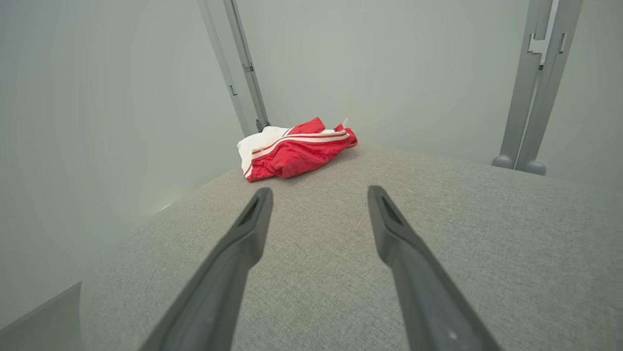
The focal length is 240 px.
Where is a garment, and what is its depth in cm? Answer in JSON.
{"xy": [282, 152], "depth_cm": 37.3}
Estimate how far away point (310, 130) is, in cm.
45.3
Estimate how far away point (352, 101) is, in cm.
80.6
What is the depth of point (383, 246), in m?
0.086
